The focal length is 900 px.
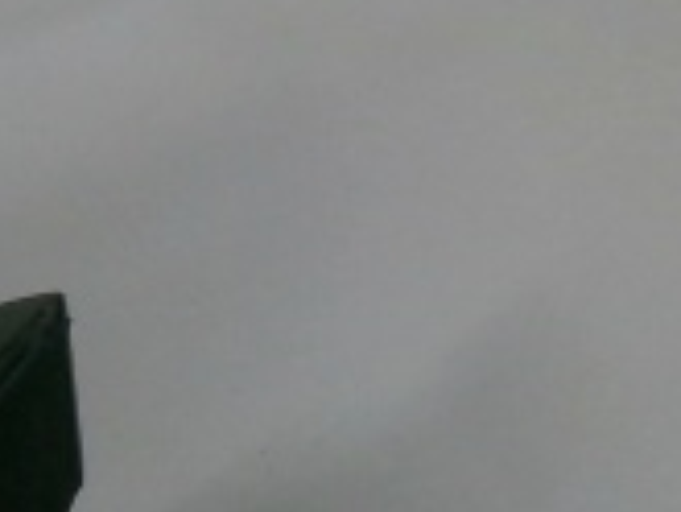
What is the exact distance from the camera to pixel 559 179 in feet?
0.593

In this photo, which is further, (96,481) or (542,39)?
(542,39)

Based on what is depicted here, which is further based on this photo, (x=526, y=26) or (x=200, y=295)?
(x=526, y=26)

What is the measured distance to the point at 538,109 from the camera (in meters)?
0.192

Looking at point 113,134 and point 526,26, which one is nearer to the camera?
point 113,134

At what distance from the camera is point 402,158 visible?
0.181 m

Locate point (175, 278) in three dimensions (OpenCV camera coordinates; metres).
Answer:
(-0.030, 0.004, 0.160)

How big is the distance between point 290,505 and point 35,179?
8.0 cm

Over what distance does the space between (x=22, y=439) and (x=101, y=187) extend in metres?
0.095

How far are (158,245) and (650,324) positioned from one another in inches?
3.56

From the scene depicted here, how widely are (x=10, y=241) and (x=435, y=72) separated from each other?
9.5cm

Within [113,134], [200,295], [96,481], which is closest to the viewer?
[96,481]

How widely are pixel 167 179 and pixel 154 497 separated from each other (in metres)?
0.064

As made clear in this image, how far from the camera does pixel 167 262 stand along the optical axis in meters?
0.162

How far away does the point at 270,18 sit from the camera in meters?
0.202

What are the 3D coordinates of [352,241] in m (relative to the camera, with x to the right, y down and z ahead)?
(0.002, -0.003, 0.168)

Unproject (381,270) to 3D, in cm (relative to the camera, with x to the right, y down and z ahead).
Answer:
(0.7, 0.3, 16.4)

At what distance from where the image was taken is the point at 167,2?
20.3cm

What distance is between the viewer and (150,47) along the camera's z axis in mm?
194

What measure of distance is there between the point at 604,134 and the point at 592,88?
13mm

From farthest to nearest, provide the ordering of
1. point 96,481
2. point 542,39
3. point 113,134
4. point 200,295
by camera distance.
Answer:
point 542,39
point 113,134
point 200,295
point 96,481

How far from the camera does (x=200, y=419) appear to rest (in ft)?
0.475

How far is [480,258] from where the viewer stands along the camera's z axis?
168 mm
